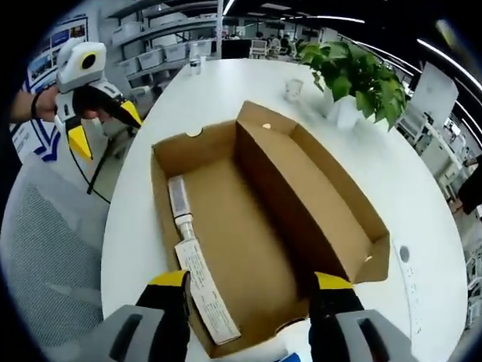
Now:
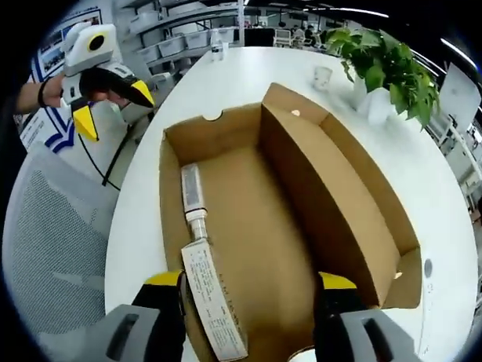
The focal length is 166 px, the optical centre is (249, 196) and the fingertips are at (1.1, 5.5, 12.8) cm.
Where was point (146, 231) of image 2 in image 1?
[138, 238]
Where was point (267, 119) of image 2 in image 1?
[241, 134]
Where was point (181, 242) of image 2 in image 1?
[174, 241]
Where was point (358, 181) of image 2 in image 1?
[325, 182]
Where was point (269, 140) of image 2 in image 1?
[244, 153]
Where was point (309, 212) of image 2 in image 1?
[283, 212]
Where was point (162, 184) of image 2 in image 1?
[155, 196]
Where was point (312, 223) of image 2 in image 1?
[285, 221]
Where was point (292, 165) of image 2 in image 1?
[265, 173]
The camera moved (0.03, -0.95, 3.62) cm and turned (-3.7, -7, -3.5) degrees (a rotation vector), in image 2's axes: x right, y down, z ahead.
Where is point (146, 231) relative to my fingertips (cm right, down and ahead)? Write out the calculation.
In image 1: (138, 238)
Lens distortion: too large to triangulate
Estimated depth ≈ 21.5 cm
Right of the camera ≈ -15.9 cm
Down from the camera ≈ 5.3 cm
Offset = (right, down, depth) − fingertips = (-15.9, 5.3, 21.5) − (1.1, 5.5, 12.8) = (-17.0, -0.2, 8.7) cm
Is that point where the fingertips would close? no
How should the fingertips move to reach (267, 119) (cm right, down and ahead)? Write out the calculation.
In image 1: (241, 134)
Lens distortion: small
With the camera's turn undone = (241, 134) rotated by (3.7, 7, 3.5) degrees = (266, 121)
Disparity in y = 121 − 119 = 2 px, too small to triangulate
Estimated depth ≈ 22.3 cm
Right of the camera ≈ 2.6 cm
Down from the camera ≈ -11.2 cm
Offset = (right, down, depth) − fingertips = (2.6, -11.2, 22.3) − (1.1, 5.5, 12.8) = (1.5, -16.7, 9.5) cm
Is that point where the fingertips would close? no
